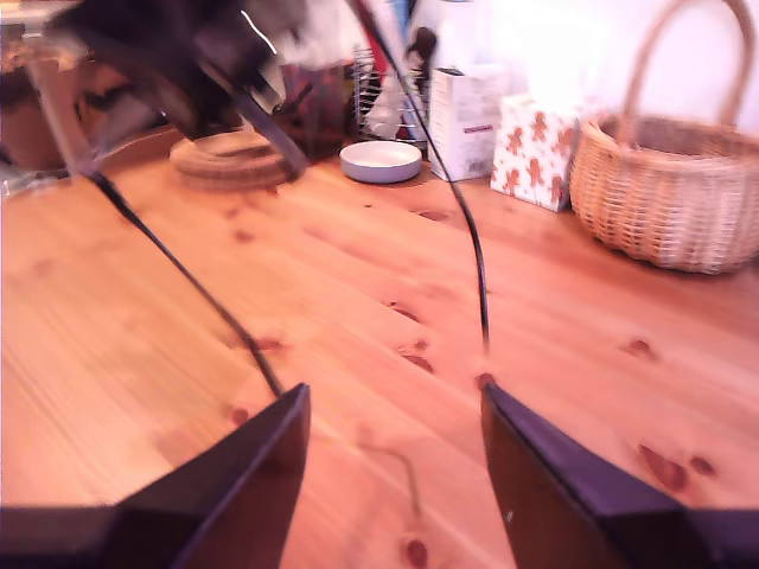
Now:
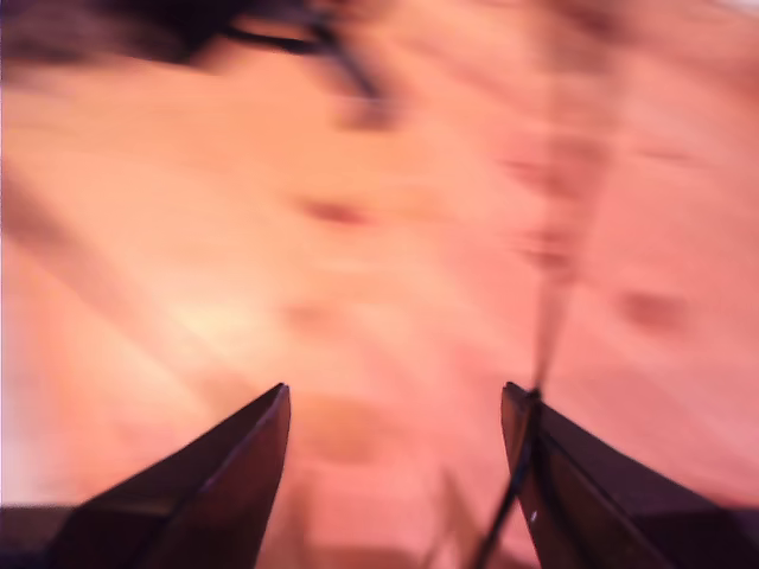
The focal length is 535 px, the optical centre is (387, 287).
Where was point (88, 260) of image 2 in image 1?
[29, 395]
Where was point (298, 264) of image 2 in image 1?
[222, 379]
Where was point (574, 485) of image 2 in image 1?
on the gripper
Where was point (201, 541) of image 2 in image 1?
on the gripper
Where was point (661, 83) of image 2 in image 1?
[469, 247]
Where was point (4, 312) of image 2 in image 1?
out of view
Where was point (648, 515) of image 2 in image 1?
on the gripper
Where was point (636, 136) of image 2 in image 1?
[458, 279]
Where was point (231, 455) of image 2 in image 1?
on the gripper
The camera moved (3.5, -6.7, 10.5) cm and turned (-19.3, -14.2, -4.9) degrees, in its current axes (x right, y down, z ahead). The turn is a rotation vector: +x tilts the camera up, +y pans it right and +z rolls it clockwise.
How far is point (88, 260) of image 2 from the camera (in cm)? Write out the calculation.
Match in image 1: (29, 395)
Lens distortion: small
Corrected for the turn = (29, 395) rotated by (19.3, 14.2, 4.9) degrees = (198, 188)
Parallax in x = 198 - 88 = 110 px
Pixels from centre = 198 - 387 = -189 px
Depth = (focal length * move right - pixels from centre * move ahead) / parallax = (535 * 3.5 - (-189) * 10.5) / 110 = (1872.5 - (-1984.5)) / 110 = 3857 / 110 = 35.1 cm
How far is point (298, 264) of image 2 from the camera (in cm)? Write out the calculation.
Match in image 1: (222, 379)
Lens distortion: small
Corrected for the turn = (222, 379) rotated by (19.3, 14.2, 4.9) degrees = (361, 188)
Parallax in y = 188 - 264 = -76 px
Pixels from centre = 188 - 287 = -99 px
Depth = (focal length * move down - pixels from centre * move ahead) / parallax = (535 * (-6.7) - (-99) * 10.5) / (-76) = (-3584.5 - (-1039.5)) / (-76) = -2545 / (-76) = 33.5 cm
